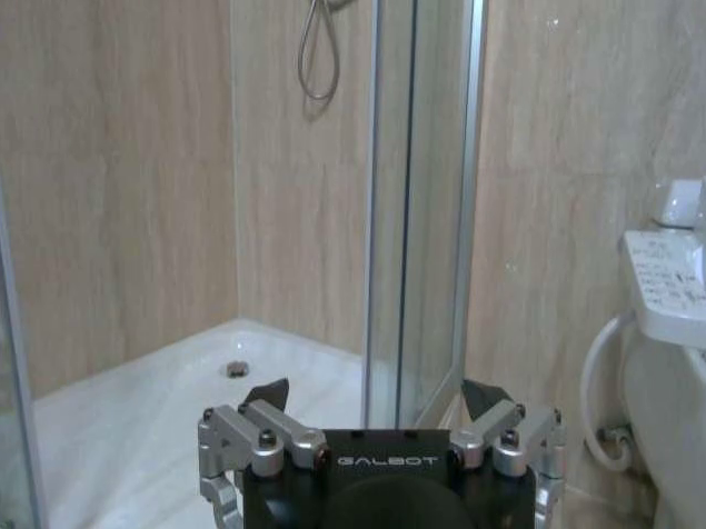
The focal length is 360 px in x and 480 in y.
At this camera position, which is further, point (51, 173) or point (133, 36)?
point (133, 36)

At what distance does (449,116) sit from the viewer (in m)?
0.82

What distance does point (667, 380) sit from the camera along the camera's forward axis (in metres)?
0.51

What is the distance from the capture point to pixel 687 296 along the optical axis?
42.7 centimetres

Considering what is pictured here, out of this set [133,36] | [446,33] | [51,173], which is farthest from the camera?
[133,36]

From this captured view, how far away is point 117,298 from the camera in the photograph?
105.1 cm

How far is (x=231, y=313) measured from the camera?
1405mm

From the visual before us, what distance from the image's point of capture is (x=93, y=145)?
38.46 inches

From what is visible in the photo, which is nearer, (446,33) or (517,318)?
(446,33)

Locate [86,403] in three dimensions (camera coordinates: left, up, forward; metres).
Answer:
(0.684, -0.269, 0.937)

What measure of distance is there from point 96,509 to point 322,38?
106.4 cm

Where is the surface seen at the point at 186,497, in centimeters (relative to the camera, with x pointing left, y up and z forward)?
(34.1, -35.9, 74.4)

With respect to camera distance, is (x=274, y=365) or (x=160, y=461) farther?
(x=274, y=365)

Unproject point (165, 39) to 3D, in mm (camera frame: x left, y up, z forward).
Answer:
(572, 516, 1122)

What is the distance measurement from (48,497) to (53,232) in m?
0.47

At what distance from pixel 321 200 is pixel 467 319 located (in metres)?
0.53

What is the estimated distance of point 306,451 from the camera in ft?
0.44

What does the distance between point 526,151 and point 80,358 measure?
1233mm

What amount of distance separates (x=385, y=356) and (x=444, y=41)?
48.7 cm

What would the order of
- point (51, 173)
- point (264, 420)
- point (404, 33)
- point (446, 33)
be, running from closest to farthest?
point (264, 420)
point (404, 33)
point (446, 33)
point (51, 173)

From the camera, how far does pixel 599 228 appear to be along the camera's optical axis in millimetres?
839

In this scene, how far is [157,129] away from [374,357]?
901 mm

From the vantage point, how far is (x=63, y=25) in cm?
90.5
